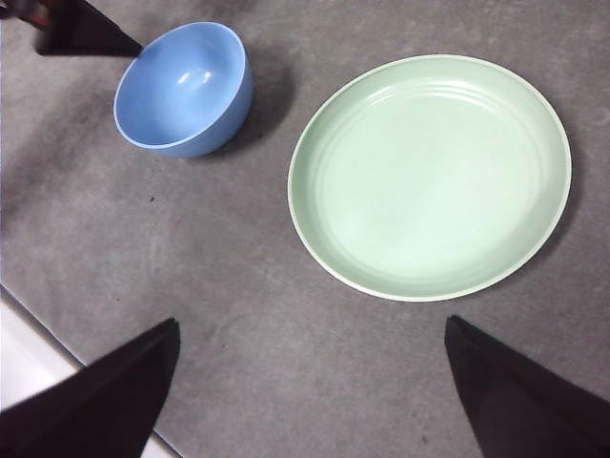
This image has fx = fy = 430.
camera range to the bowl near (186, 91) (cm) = 43.4
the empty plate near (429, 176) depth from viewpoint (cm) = 33.4
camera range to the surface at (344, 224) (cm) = 33.8
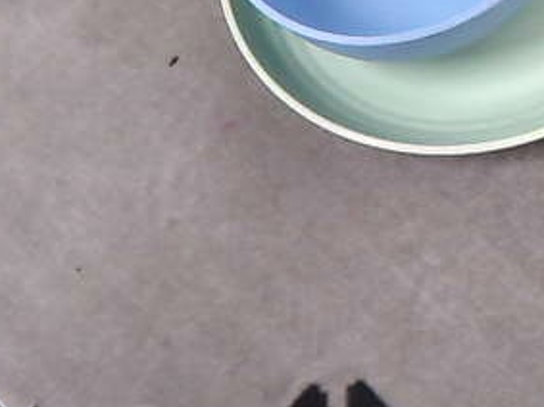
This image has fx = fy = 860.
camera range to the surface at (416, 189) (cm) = 32.6
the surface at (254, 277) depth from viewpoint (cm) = 33.7
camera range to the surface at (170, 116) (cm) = 37.1
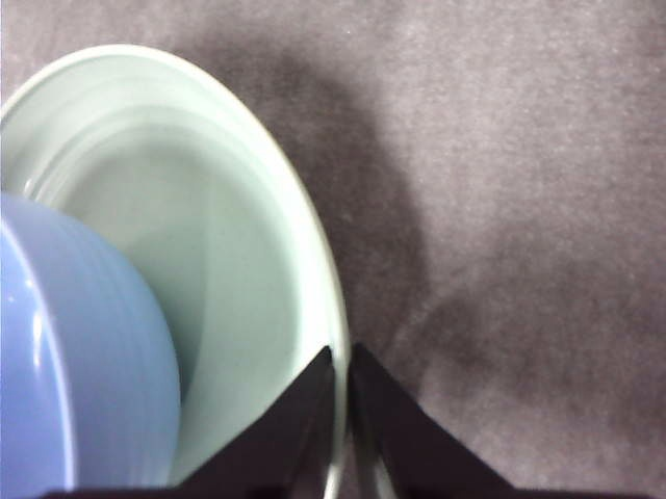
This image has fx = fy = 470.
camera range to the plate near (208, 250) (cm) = 15.1
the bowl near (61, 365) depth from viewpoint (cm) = 9.9
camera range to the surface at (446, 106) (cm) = 13.3
